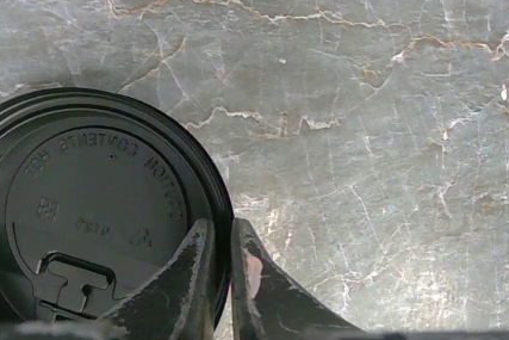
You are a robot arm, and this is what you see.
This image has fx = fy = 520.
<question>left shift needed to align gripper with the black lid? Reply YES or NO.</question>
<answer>YES</answer>
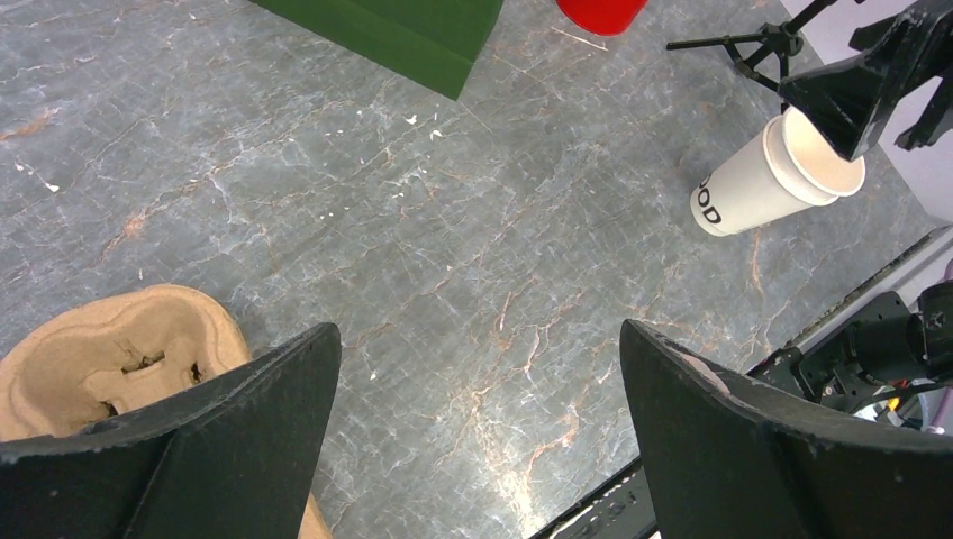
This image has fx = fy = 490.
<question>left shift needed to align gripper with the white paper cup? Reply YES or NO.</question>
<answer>NO</answer>
